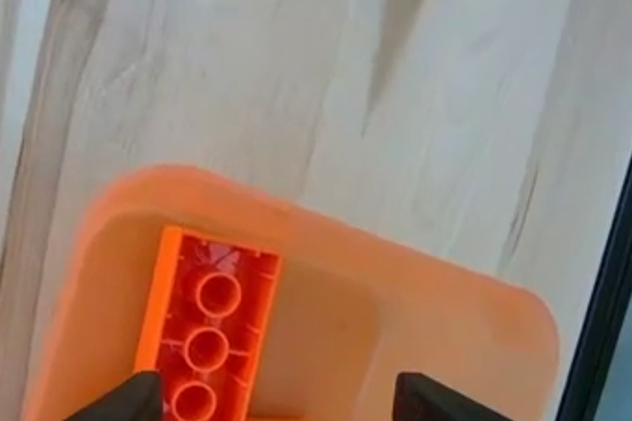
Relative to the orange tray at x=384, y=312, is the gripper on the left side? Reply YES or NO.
YES
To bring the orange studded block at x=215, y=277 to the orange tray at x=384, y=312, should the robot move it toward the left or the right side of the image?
right
